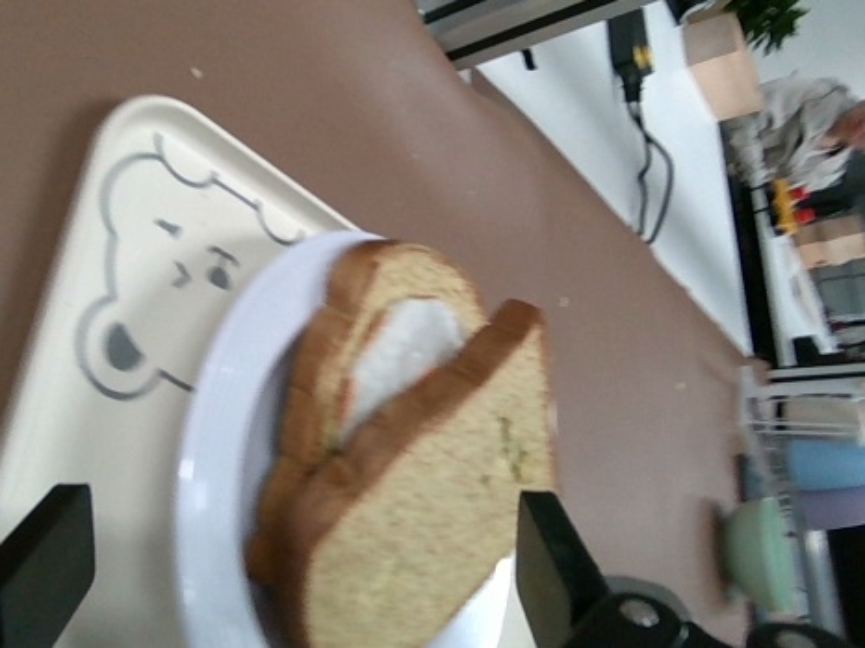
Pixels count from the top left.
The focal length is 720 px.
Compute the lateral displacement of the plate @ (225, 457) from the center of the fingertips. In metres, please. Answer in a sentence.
The horizontal offset in the image from the tool tip to the plate @ (225, 457) is 0.032 m to the left.
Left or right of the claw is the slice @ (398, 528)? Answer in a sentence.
To bring the tool in line with the slice @ (398, 528), nudge it right.
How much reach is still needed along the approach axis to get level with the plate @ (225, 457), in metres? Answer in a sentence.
Moving straight along its axis, the tool tip reaches the level of the plate @ (225, 457) after 0.071 m.
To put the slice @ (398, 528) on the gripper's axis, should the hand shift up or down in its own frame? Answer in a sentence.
In gripper coordinates, the vertical direction toward the slice @ (398, 528) is down.
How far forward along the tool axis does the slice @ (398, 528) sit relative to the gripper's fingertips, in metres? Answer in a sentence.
In the gripper's forward direction, the gap from the tips to the slice @ (398, 528) measures 0.094 m.
